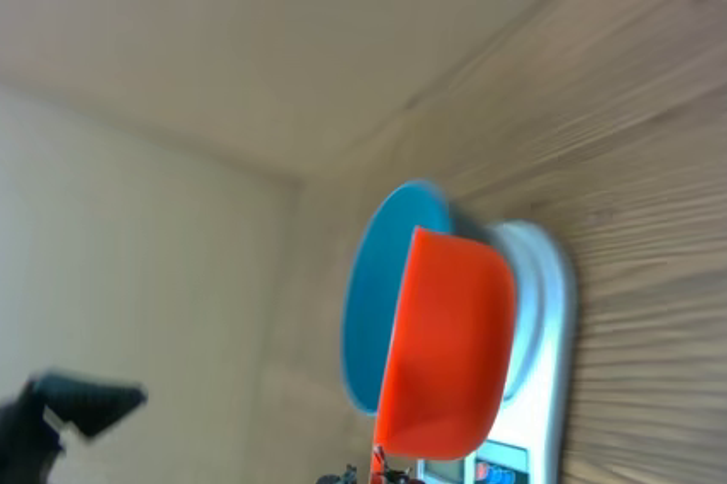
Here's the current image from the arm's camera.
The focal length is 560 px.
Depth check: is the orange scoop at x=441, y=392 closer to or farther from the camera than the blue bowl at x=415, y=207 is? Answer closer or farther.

closer

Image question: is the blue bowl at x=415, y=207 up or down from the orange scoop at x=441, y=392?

up

